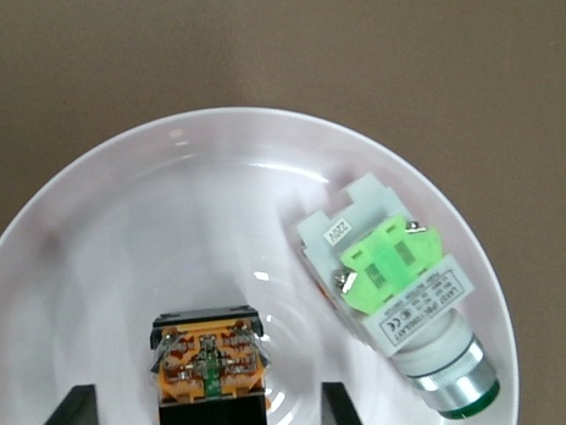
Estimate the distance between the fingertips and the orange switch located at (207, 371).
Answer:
Something like 2.7 cm.
